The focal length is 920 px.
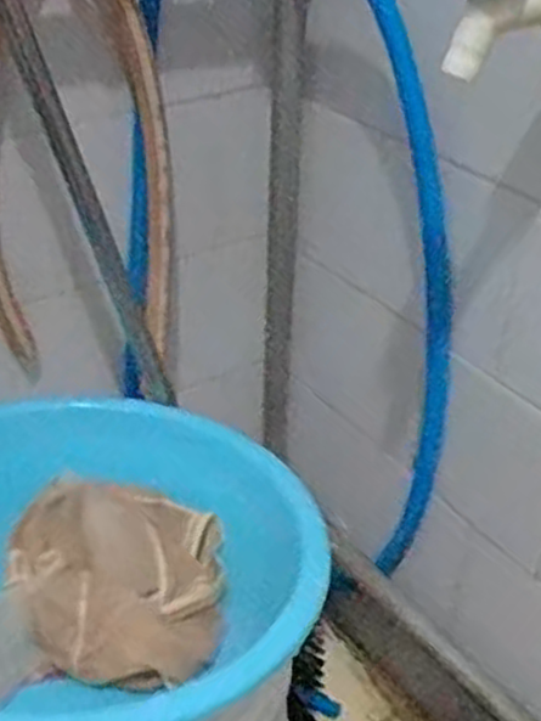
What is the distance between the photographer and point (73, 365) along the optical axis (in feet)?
2.78

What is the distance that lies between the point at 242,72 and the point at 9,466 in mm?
401

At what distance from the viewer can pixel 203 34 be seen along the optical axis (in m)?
0.77

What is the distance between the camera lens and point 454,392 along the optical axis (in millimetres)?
759

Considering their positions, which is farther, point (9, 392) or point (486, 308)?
point (9, 392)

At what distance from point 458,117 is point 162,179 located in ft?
0.86

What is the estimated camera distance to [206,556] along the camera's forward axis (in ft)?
2.37

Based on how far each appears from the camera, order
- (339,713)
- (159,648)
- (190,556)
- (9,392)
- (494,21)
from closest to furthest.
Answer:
(494,21) < (159,648) < (190,556) < (9,392) < (339,713)

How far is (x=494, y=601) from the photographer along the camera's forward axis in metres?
0.80

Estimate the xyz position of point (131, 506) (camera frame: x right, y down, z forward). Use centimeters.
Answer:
(-11.4, 11.9, 74.5)

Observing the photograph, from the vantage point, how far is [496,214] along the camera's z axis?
25.88 inches

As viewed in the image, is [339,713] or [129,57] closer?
[129,57]

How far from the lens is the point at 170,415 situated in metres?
0.78

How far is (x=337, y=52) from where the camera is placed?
76.5 centimetres

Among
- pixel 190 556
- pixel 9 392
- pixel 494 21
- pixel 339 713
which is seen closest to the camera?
pixel 494 21

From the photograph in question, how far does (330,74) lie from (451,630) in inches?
19.97

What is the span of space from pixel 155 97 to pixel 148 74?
21 millimetres

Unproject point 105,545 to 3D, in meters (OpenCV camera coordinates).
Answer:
(-0.126, 0.140, 0.689)

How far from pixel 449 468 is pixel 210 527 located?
21.7 centimetres

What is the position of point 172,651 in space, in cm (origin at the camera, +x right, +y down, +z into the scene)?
(-6.9, 20.4, 64.2)

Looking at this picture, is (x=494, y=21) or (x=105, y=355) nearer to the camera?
(x=494, y=21)

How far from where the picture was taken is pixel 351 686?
1.01 metres

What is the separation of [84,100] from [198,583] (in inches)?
16.97
